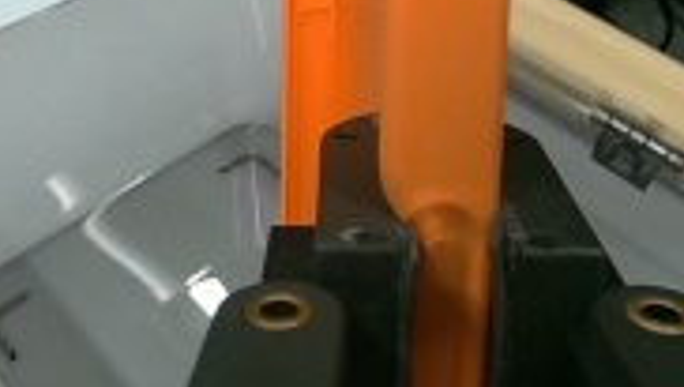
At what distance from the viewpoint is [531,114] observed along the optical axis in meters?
0.27

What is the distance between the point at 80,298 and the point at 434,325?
254mm

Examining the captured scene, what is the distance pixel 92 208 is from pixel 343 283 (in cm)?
28.3

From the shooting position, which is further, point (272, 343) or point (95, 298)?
point (95, 298)

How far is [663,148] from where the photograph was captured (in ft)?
0.76

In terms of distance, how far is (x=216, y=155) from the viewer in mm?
360

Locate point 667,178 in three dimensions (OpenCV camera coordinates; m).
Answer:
(0.093, -0.004, 0.234)

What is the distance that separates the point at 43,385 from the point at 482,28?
25.4cm

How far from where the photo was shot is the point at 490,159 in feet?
0.25

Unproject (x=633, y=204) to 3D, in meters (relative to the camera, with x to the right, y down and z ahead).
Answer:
(0.088, 0.003, 0.249)

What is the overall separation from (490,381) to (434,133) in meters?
0.02

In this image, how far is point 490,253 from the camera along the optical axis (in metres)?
0.08

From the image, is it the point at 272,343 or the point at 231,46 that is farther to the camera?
the point at 231,46

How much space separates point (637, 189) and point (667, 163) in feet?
0.05

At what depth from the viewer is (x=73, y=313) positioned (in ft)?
1.00

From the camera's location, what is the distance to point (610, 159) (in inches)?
9.49

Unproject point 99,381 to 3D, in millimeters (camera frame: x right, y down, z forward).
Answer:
(-83, 64, 287)

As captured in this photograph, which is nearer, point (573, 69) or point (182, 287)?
point (182, 287)

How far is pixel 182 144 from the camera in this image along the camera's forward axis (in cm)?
35.9

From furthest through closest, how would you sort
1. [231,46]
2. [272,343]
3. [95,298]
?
[231,46], [95,298], [272,343]

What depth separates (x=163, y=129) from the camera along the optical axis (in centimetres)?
34.5

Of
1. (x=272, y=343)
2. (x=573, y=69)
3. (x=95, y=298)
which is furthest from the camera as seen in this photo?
(x=573, y=69)

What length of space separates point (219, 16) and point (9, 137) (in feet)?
0.32
